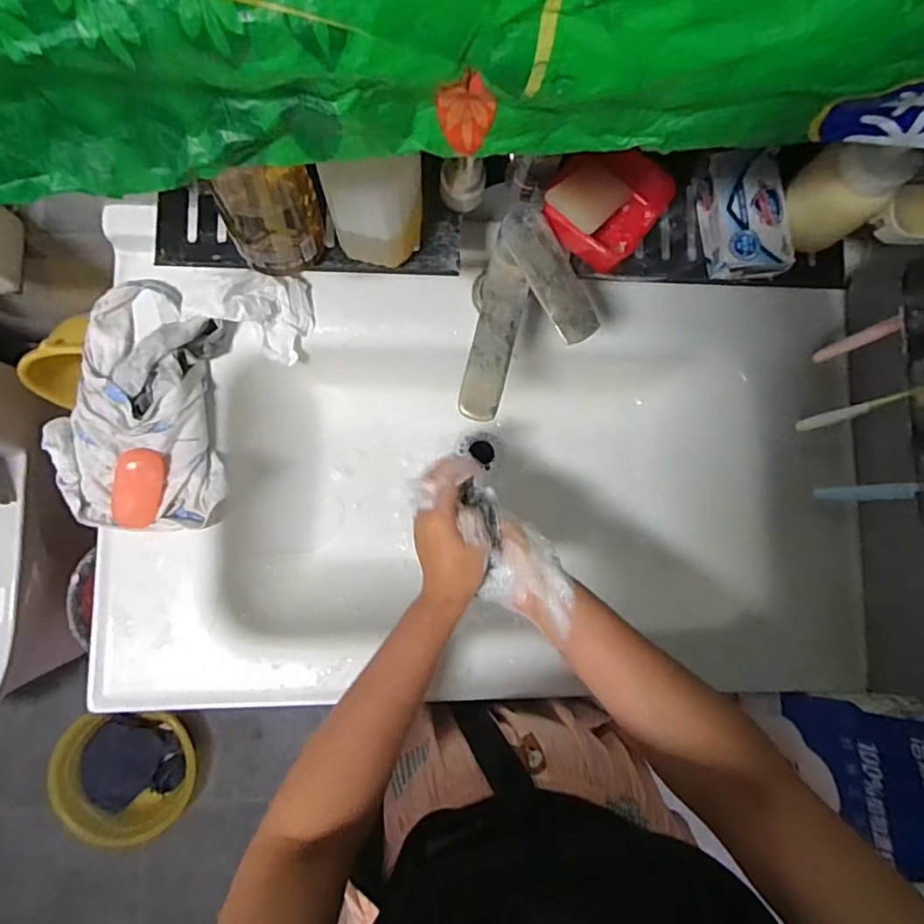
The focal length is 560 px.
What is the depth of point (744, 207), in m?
0.454
